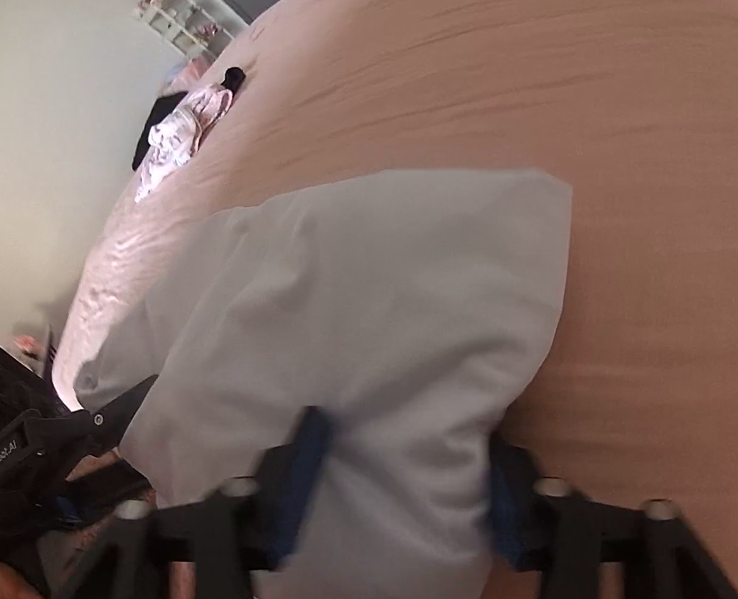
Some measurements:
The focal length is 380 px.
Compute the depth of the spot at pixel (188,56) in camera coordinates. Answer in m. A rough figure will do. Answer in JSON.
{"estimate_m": 1.85}
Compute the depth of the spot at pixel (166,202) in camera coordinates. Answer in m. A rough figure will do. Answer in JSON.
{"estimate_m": 0.43}
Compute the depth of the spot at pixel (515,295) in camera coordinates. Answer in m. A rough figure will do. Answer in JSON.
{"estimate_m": 0.11}
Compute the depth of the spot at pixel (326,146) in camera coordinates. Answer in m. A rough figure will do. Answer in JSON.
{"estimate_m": 0.24}
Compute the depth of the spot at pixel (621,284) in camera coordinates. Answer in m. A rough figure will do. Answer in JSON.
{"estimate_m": 0.10}
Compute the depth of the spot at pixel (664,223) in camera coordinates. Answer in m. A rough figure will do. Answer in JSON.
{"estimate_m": 0.10}
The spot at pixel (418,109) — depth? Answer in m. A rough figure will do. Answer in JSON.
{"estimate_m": 0.20}
